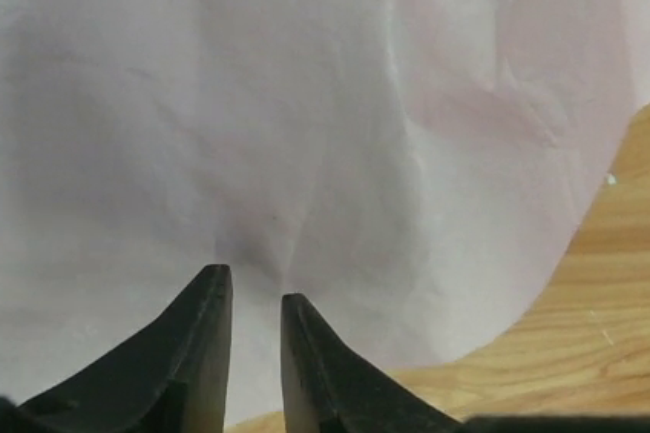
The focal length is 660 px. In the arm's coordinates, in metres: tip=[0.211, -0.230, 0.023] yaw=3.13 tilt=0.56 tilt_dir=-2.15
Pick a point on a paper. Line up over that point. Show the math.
Paper: pixel (48, 77)
Going straight down, the gripper lands at: (222, 267)
Error right in the image ≈ -0.038 m
Error up in the image ≈ 0.050 m
Image right, in the arm's axes = (cos(yaw), sin(yaw)) = (cos(3.13), sin(3.13)) = (-1.000, 0.012)
Image up, in the arm's axes = (-sin(yaw), cos(yaw)) = (-0.012, -1.000)
Move = error right * image right + error up * image up = -0.038 * (-1.000, 0.012) + 0.050 * (-0.012, -1.000) = (0.037, -0.050) m
New position = tip + move = (0.211, -0.230) + (0.037, -0.050) = (0.248, -0.280) m
Length of the move = sqrt(0.037^2 + (-0.050)^2) = 0.062 m
Already lined up (within 0.02 m)? 0.062 >= 0.02, so no
